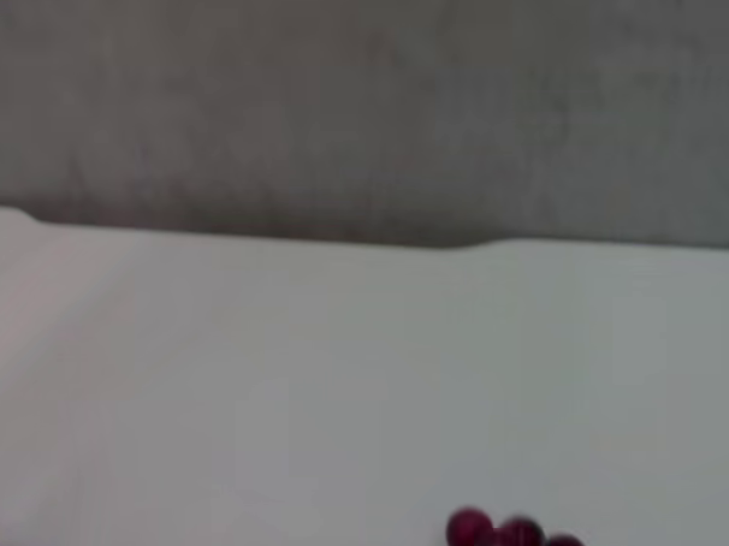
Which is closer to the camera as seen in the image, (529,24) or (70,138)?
(529,24)

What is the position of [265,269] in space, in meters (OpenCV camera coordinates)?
(-0.068, -0.002, 0.501)

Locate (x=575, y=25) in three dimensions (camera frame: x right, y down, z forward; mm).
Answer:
(125, -146, 436)

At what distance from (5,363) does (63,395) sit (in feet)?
0.178

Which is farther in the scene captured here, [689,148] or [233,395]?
[689,148]

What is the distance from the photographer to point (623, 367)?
388 millimetres

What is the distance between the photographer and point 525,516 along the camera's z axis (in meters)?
0.302

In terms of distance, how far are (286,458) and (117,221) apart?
1.127 feet

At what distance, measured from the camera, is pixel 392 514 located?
31.0 cm

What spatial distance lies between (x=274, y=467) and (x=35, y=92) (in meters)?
0.382

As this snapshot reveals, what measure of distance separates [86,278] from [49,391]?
0.415ft

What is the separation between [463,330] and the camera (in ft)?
1.397

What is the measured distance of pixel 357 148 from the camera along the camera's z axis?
1.698 feet

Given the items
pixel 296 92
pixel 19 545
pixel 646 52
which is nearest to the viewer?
pixel 19 545

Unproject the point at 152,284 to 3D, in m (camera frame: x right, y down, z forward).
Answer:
(-0.143, 0.008, 0.494)

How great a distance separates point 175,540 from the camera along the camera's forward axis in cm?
30.4

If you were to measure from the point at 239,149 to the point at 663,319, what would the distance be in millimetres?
315

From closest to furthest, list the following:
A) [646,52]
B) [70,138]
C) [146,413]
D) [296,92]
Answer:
[146,413] → [646,52] → [296,92] → [70,138]

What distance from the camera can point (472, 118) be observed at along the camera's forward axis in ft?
1.586

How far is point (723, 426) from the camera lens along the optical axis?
347 millimetres

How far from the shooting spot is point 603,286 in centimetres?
45.4

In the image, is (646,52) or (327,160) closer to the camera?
(646,52)

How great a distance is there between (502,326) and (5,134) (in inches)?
16.77
